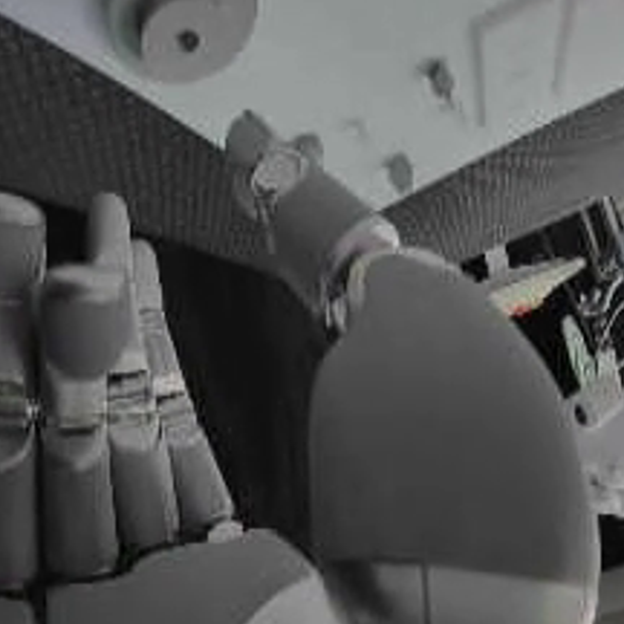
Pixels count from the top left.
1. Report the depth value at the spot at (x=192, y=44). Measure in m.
Close to 0.135 metres.
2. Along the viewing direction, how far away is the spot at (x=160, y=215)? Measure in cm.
It's about 27.7 centimetres away.
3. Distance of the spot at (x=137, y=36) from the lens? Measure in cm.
The spot at (x=137, y=36) sits about 13.6 centimetres away.
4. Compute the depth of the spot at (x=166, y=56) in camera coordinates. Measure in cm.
Close to 13.3 centimetres.
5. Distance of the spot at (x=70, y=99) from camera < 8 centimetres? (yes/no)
No.
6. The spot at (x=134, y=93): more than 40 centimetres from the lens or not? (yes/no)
No.
